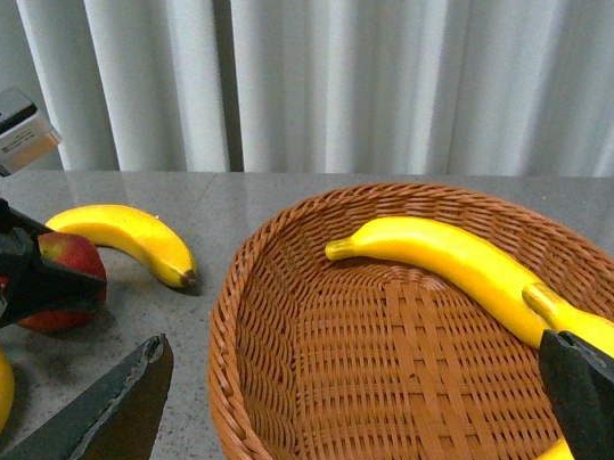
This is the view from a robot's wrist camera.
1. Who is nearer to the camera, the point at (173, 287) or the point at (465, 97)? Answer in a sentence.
Measured from the camera, the closer of the point at (173, 287) and the point at (465, 97) is the point at (173, 287).
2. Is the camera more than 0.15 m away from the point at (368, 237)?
yes
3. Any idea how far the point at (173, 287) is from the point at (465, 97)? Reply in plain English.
Straight-line distance, the point at (173, 287) to the point at (465, 97): 0.460 m.
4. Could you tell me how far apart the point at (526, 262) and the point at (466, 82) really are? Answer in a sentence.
The actual distance between the point at (526, 262) and the point at (466, 82) is close to 0.332 m.
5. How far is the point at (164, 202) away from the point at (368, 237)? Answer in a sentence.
The real-world distance between the point at (164, 202) and the point at (368, 237) is approximately 0.278 m.
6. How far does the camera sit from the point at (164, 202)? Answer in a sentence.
In this image, the depth of the point at (164, 202) is roughly 0.544 m.
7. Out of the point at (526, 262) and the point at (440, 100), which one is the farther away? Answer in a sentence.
Of the point at (526, 262) and the point at (440, 100), the more remote from the camera is the point at (440, 100).
